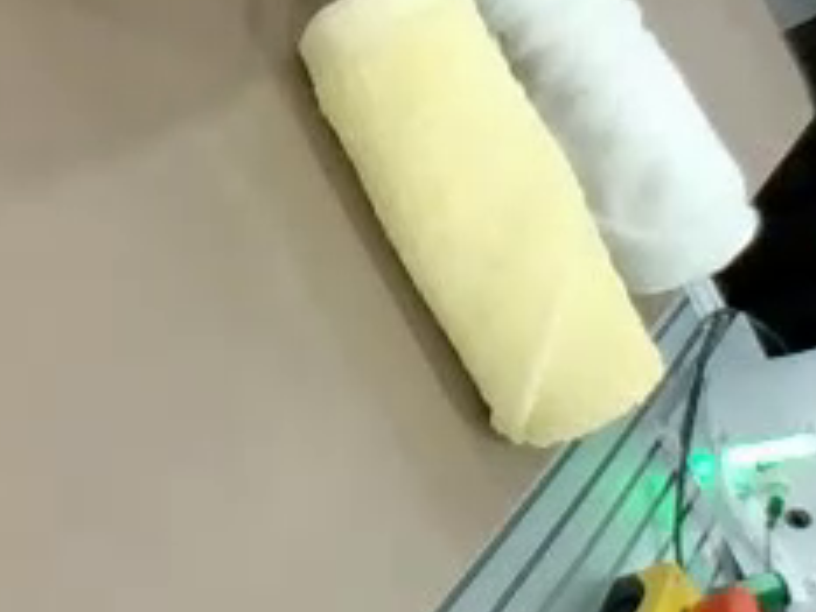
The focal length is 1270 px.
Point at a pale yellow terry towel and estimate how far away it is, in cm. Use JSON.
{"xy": [467, 176], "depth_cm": 51.5}
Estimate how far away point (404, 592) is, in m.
0.491
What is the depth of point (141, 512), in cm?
40.7
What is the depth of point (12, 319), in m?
0.391
